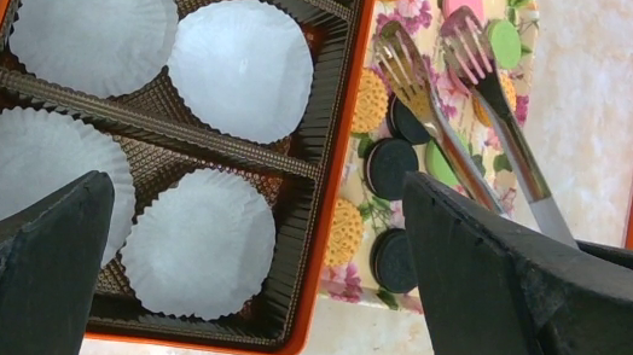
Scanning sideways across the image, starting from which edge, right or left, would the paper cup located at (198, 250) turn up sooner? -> Left
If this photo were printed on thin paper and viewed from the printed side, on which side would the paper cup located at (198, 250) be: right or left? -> Left
